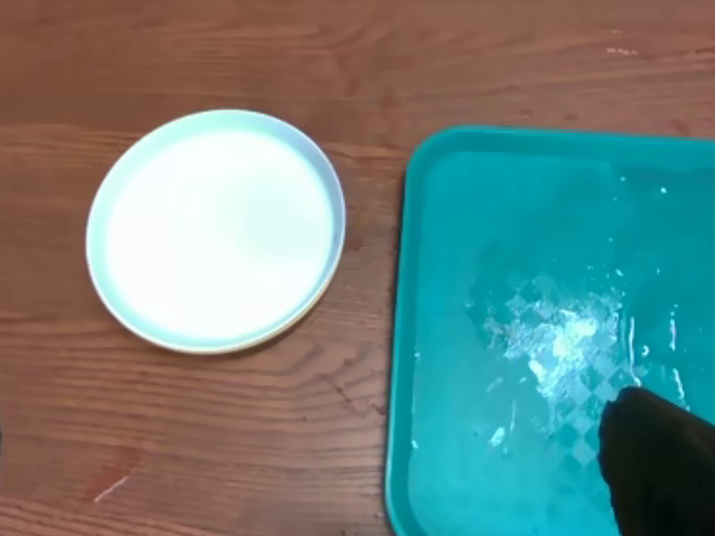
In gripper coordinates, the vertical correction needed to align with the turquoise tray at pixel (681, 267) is 0.159 m down.
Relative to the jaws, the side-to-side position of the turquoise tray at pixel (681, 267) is 0.259 m to the right.
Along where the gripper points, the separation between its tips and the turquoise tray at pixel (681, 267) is 0.289 m.
